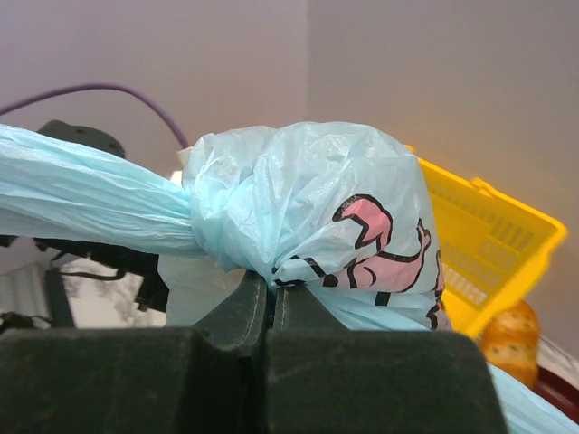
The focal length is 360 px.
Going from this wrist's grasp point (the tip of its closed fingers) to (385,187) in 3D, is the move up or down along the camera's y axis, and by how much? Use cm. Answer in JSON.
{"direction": "up", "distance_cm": 3.1}

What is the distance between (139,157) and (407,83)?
0.596m

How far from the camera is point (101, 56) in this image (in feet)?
2.136

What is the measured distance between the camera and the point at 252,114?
2.983 ft

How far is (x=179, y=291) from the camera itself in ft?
0.530

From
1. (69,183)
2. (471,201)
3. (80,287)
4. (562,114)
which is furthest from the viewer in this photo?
(80,287)

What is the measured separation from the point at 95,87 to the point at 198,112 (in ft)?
0.719

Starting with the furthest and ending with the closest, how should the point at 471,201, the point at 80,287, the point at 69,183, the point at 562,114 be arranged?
1. the point at 80,287
2. the point at 471,201
3. the point at 562,114
4. the point at 69,183

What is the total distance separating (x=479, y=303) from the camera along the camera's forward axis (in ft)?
2.212

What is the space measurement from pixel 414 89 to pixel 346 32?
0.706 feet

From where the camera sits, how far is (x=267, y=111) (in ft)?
3.058

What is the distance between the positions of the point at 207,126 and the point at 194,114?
4.4 cm

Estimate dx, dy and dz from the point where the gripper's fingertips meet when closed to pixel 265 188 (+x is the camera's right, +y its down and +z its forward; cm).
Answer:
(-0.3, -3.0, -2.8)

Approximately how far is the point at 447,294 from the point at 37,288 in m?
0.842

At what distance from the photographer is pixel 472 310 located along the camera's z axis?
67.6 cm

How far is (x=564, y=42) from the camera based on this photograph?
0.475 m

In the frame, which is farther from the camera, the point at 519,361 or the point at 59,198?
the point at 519,361

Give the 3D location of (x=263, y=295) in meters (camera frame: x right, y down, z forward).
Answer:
(-0.008, 0.022, 0.102)

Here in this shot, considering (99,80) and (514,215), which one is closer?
(514,215)

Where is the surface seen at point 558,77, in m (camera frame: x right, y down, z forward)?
(0.375, -0.199, 0.494)

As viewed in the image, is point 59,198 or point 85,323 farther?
point 85,323

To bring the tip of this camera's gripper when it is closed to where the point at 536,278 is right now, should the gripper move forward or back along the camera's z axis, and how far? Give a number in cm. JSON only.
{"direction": "forward", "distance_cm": 29.8}

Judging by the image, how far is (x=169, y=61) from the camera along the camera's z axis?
0.725 meters

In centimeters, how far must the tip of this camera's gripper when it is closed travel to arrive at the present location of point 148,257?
23.5

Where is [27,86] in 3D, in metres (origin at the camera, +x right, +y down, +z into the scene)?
(-0.460, -0.231, 0.611)

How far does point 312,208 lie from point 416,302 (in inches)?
2.53

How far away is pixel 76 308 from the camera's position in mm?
696
